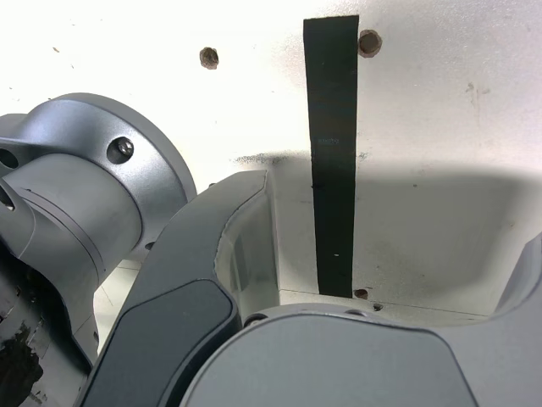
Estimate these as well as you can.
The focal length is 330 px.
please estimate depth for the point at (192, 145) 165 mm
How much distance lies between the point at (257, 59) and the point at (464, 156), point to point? 93 mm
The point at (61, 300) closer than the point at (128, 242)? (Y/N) Y
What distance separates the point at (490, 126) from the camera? 125 mm
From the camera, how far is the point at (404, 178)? 146 mm
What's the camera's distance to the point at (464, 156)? 134 mm
